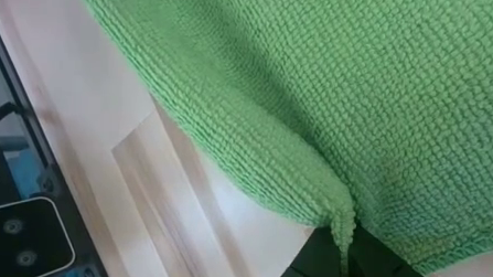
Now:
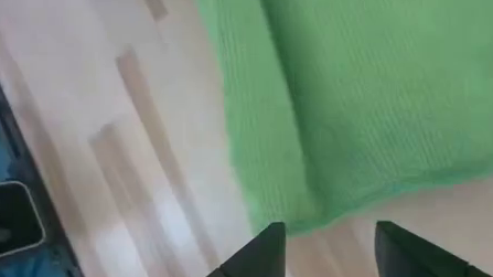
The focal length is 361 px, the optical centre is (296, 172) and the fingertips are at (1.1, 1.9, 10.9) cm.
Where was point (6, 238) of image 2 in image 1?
[32, 262]
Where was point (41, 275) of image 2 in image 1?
out of view
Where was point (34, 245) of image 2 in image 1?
[63, 267]
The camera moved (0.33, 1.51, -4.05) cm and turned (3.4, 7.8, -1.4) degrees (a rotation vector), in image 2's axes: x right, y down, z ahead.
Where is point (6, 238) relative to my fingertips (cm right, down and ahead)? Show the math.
In image 1: (32, 262)
Lens distortion: small
Without the rotation = (32, 262) rotated by (-3.4, -7.8, 1.4) degrees = (-61, 290)
Parallax in x = -61 - 6 = -67 px
Pixels from centre = -61 - 296 = -357 px
Depth = (focal length * move right - pixels from centre * move ahead) / parallax = (361 * 0.33 - (-357) * (-4.05)) / (-67) = (119.13 - 1445.85) / (-67) = -1326.72 / (-67) = 19.8 cm
Right of the camera ≈ -16.2 cm
Down from the camera ≈ 3.7 cm
From the fingertips = (right, down, depth) - fingertips = (-16.2, 3.7, 19.8) - (1.1, 1.9, 10.9) = (-17.3, 1.8, 8.9) cm
Between the fingers? no
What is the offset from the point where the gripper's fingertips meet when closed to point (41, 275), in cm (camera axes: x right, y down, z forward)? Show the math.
In image 1: out of view, so can't triangulate
Estimated depth ≈ 24.2 cm
Right of the camera ≈ -17.4 cm
Down from the camera ≈ 7.0 cm
From the fingertips = (right, down, depth) - fingertips = (-17.4, 7.0, 24.2) - (1.1, 1.9, 10.9) = (-18.5, 5.1, 13.3) cm
Between the fingers? no
